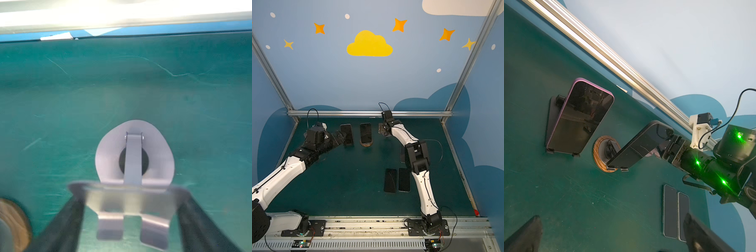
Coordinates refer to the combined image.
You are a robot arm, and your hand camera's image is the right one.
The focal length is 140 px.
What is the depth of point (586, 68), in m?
0.412
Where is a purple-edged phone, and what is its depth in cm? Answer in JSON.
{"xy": [580, 117], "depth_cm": 23.8}
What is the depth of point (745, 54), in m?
0.364
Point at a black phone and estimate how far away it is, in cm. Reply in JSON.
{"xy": [637, 146], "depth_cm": 27.7}
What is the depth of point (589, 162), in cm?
33.6
